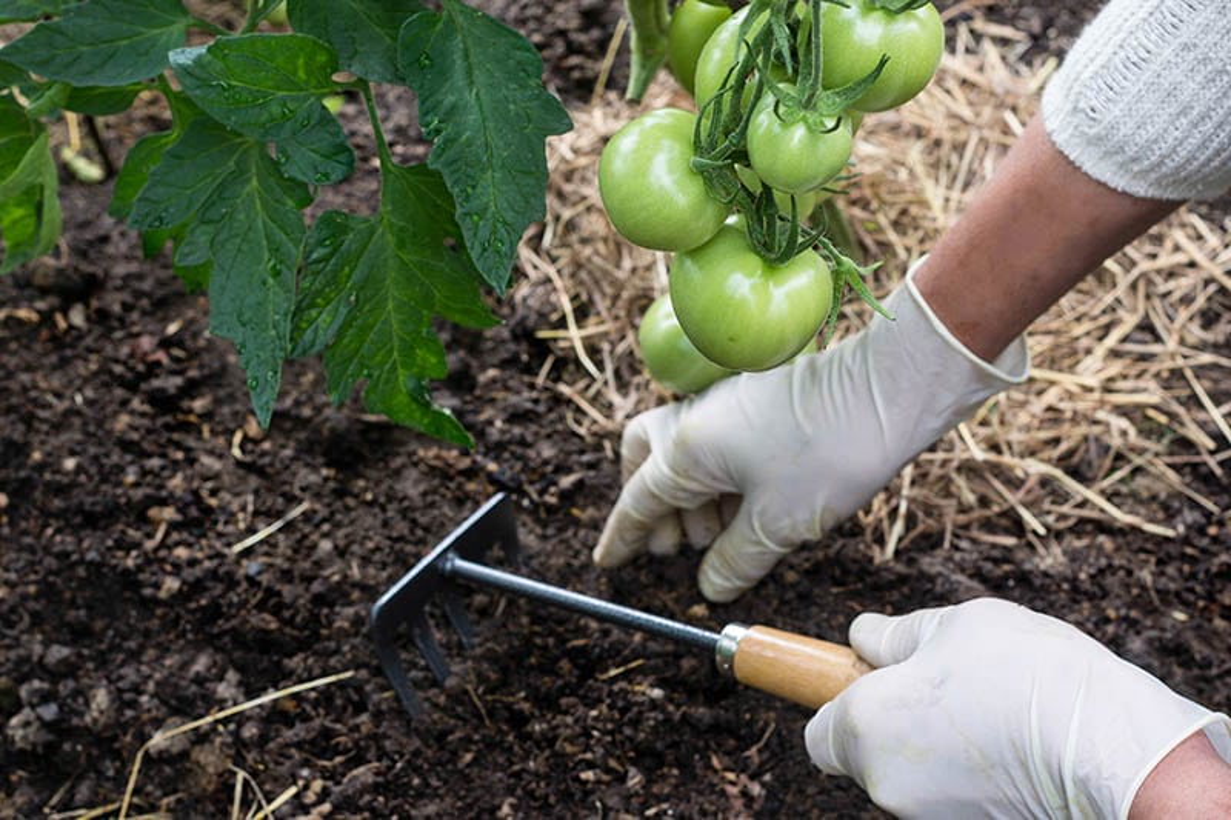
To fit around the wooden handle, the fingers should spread one inch.
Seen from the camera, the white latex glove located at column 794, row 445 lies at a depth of thirty-three inches.
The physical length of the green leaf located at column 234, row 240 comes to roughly four inches.
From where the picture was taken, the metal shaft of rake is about thirty-three inches away.
